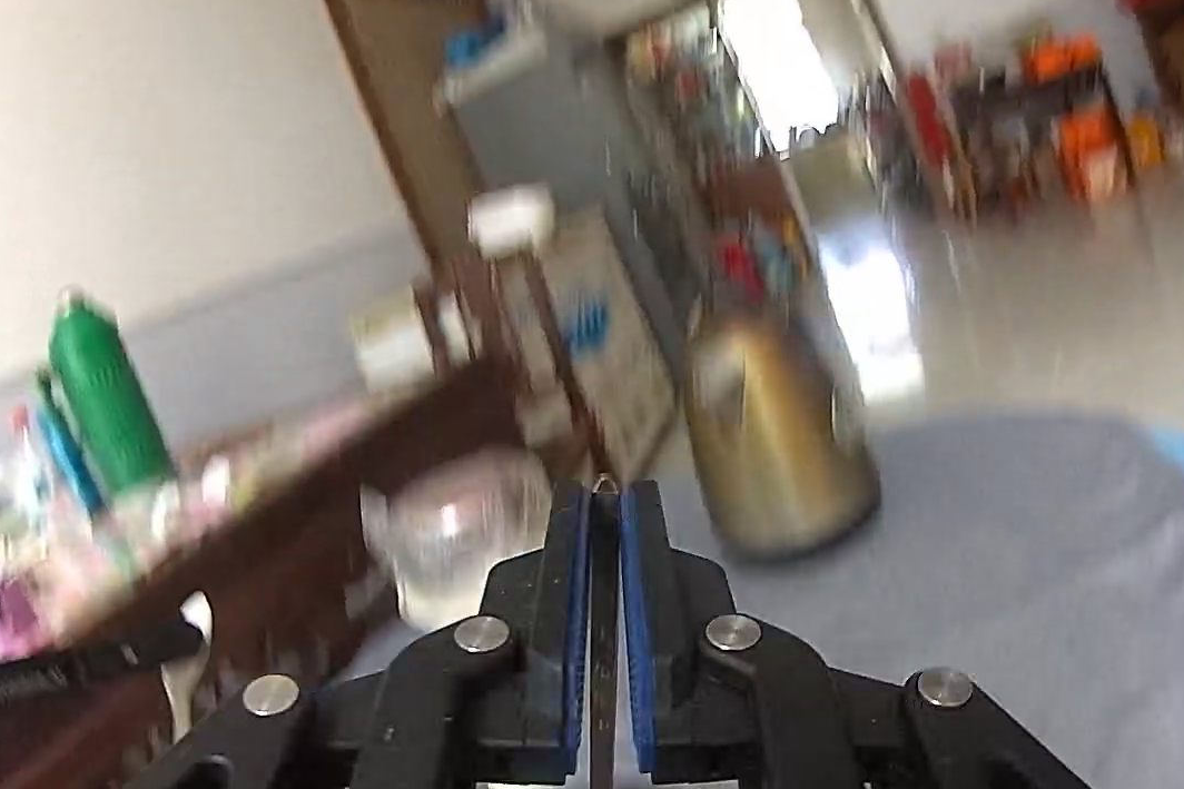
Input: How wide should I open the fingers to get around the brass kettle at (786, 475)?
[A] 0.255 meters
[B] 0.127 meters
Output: B
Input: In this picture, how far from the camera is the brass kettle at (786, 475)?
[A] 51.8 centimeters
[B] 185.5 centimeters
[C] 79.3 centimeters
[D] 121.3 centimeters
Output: A
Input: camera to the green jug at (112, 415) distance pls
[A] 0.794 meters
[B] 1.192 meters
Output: A
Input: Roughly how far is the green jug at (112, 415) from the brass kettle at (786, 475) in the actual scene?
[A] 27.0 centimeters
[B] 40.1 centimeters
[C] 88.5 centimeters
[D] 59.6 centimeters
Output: C
